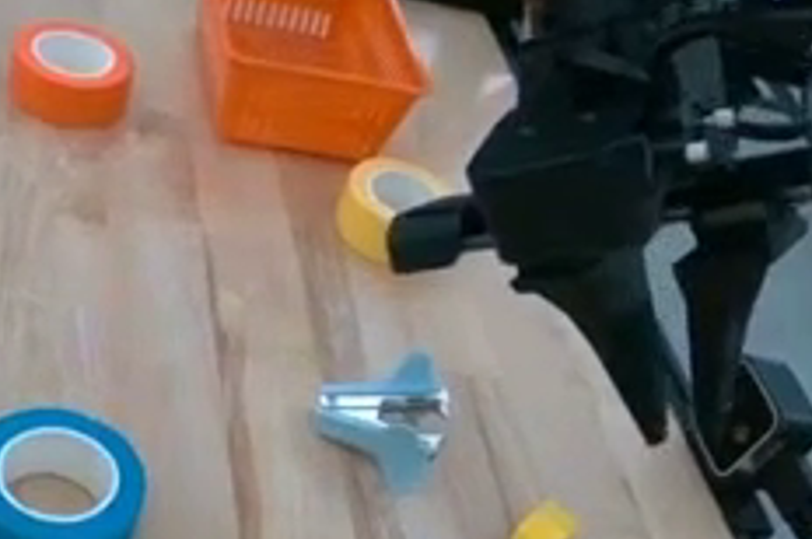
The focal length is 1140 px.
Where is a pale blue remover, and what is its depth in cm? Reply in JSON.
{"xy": [383, 418], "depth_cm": 47.0}
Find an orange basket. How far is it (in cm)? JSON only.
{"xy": [313, 33], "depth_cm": 68.7}
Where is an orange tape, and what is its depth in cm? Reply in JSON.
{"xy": [71, 75], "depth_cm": 55.6}
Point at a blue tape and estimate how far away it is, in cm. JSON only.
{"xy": [54, 491], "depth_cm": 40.0}
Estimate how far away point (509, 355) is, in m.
0.542
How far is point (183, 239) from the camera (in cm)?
53.2
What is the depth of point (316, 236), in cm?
56.4
